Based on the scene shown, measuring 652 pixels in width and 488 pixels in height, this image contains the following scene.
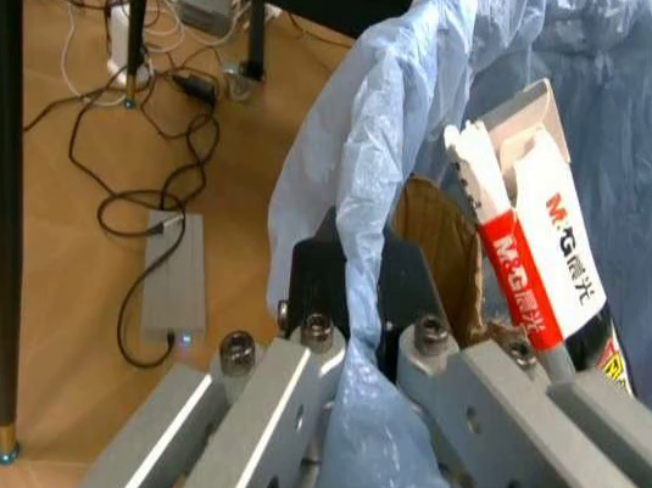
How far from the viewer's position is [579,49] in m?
0.16

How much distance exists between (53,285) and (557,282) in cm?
97.5

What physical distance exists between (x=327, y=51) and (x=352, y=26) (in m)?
1.57

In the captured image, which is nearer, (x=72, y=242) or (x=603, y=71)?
(x=603, y=71)

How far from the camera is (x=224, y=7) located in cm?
147.6

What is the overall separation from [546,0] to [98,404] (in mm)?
869

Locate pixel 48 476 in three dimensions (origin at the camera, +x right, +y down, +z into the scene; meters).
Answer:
(-0.489, 0.306, 0.683)

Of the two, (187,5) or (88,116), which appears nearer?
(88,116)

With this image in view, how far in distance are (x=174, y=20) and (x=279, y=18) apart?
1.562 feet

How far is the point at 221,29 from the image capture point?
148.1 centimetres

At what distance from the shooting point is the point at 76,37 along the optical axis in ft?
3.97

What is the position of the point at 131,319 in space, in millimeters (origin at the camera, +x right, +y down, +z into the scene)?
(-432, 125, 862)

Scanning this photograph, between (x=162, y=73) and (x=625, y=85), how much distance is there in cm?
135.4

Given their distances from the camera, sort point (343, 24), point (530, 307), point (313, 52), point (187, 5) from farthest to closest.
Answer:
1. point (313, 52)
2. point (187, 5)
3. point (343, 24)
4. point (530, 307)

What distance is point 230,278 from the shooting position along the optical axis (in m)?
1.01

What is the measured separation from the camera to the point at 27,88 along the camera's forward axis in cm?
105.5

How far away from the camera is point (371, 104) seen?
110mm

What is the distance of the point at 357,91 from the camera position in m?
0.12

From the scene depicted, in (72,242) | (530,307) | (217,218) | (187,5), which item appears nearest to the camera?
(530,307)

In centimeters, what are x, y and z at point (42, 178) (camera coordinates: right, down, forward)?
(-70.0, -12.2, 94.5)

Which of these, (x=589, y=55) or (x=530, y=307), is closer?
(x=530, y=307)

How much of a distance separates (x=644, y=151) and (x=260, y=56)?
1256 mm

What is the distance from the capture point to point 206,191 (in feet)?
3.66
